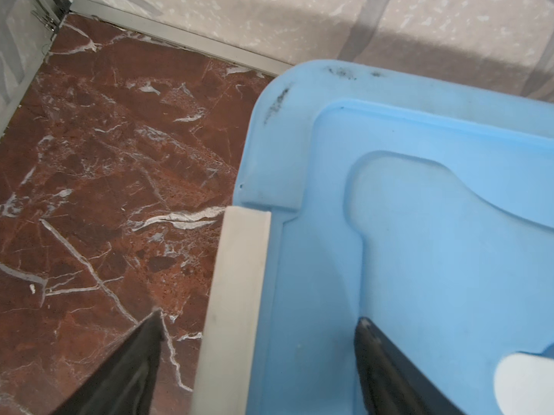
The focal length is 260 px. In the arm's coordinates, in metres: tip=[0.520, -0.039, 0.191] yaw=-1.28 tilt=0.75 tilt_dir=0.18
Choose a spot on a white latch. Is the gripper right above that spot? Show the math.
White latch: at (236, 296)
Where the gripper would land: (254, 336)
Gap right in the picture ≈ -0.006 m
Gap up in the picture ≈ 0.013 m
Picture right, in the arm's axes = (cos(yaw), sin(yaw)) = (cos(-1.28), sin(-1.28)) = (0.287, -0.958)
Picture up, in the arm's axes = (-sin(yaw), cos(yaw)) = (0.958, 0.287)
Move = gap right · picture right + gap up · picture up = -0.006 · (0.287, -0.958) + 0.013 · (0.958, 0.287) = (0.011, 0.009) m
New position = tip + move = (0.520, -0.039) + (0.011, 0.009) = (0.531, -0.030) m
Length of the move = √(0.011² + 0.009²) = 0.014 m
Lined up (within 0.02 m)? 0.014 < 0.02, so yes
